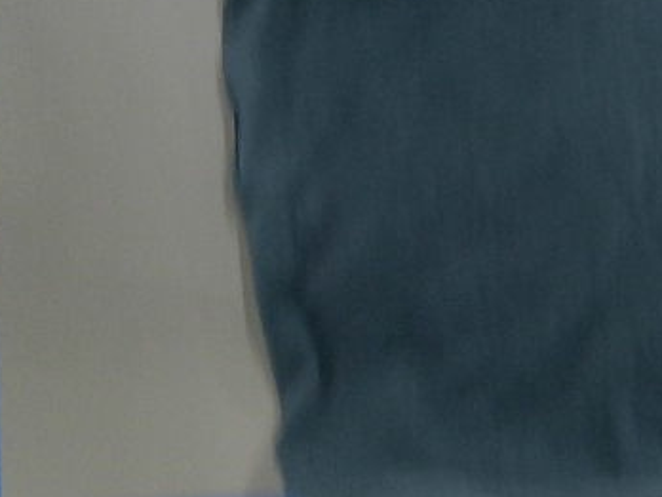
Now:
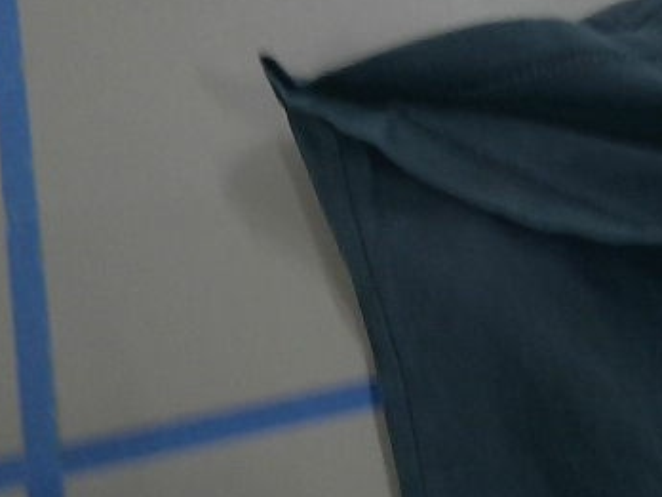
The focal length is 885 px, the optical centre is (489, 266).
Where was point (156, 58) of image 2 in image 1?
out of view
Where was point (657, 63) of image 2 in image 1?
out of view
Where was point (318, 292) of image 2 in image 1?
out of view
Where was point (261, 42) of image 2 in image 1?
out of view
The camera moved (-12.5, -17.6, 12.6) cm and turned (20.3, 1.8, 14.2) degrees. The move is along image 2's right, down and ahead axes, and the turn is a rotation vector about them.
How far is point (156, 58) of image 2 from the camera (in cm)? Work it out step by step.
Same point in image 1: out of view, so can't triangulate
Estimated depth ≈ 31.1 cm
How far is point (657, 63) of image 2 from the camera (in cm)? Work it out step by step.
Same point in image 1: out of view, so can't triangulate
Estimated depth ≈ 32.9 cm
